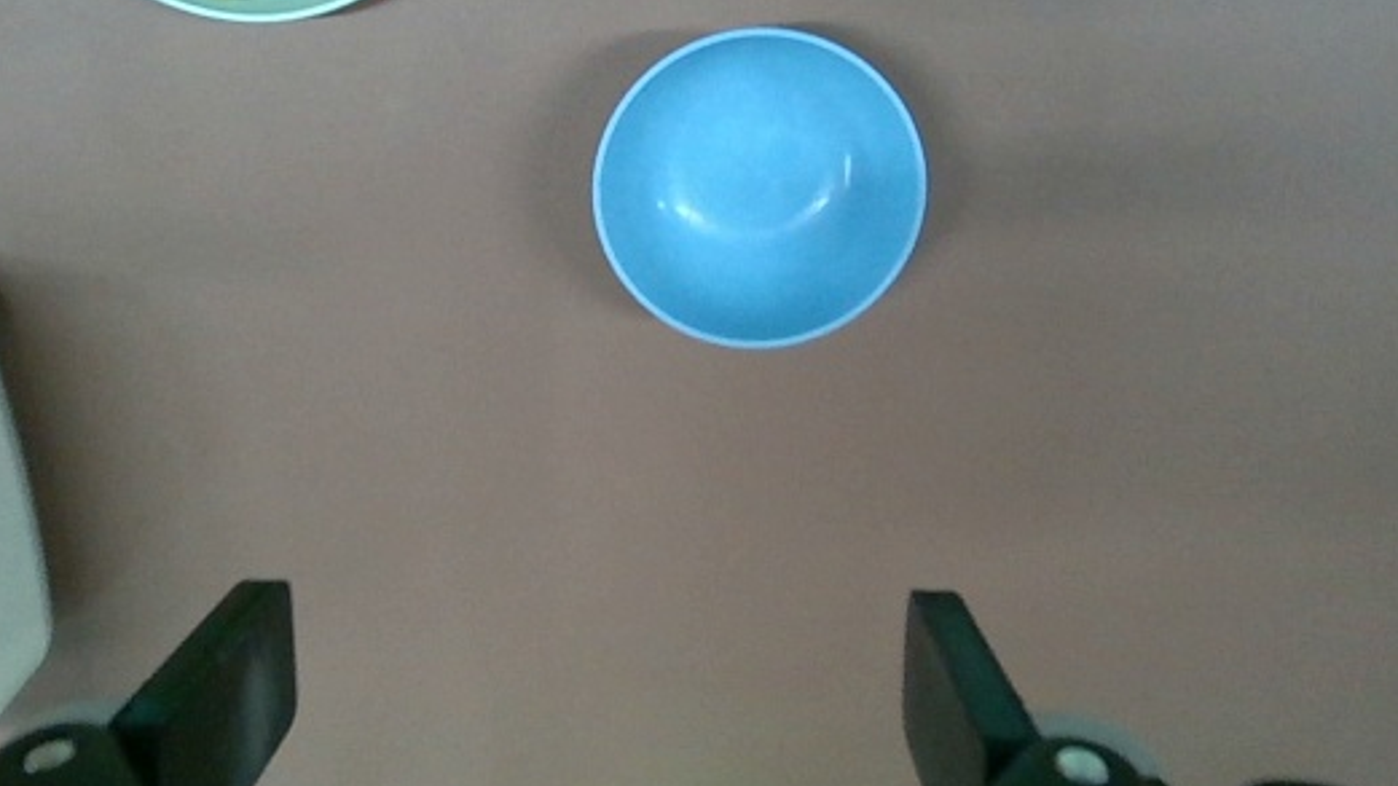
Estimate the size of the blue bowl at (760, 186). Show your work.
Actual size ~ 13.7 cm
Edges: (609, 263), (907, 114)
Size in pixels = sqrt((907 - 609)**2 + (263 - 114)**2) = 333 px
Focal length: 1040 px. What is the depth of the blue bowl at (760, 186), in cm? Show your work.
Depth = focal length * actual size / size in pixels = 1040 * 13.7 / 333 = 42.8 cm
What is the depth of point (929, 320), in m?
0.502
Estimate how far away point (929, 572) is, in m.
0.547
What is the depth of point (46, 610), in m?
0.533
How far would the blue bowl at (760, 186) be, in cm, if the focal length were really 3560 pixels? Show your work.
Depth = focal length * actual size / size in pixels = 3560 * 13.7 / 333 = 146.5 cm
